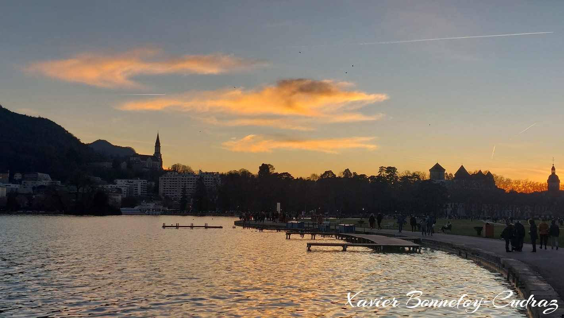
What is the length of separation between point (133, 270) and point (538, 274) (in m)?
19.2

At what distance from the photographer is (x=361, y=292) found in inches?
842

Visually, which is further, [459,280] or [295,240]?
[295,240]

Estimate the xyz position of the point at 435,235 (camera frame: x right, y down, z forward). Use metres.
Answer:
(13.91, 6.90, 49.53)

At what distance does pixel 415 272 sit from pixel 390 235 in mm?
23795

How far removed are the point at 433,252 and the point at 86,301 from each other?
83.5 feet

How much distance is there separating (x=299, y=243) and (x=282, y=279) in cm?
2534

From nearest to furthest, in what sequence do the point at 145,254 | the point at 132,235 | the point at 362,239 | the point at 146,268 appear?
the point at 146,268 < the point at 145,254 < the point at 362,239 < the point at 132,235

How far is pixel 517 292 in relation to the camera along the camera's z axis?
2041 centimetres

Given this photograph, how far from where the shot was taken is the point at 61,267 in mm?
29969

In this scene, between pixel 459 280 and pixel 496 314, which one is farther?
pixel 459 280

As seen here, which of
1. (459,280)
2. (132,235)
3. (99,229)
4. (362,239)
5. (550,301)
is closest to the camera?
(550,301)

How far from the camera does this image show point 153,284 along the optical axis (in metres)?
23.3

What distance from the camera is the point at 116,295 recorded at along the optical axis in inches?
815

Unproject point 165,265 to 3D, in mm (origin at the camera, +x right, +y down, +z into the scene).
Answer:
(-6530, 5984, 30641)

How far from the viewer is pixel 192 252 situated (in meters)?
39.9

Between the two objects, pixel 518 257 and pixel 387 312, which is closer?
pixel 387 312

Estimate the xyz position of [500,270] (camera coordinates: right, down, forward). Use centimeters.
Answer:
(1035, 529, 2581)

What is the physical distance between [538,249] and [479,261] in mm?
4532

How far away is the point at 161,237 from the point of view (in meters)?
60.5

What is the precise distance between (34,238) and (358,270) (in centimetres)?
4226

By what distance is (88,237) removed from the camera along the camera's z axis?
59969 mm

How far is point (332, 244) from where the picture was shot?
42.0 m
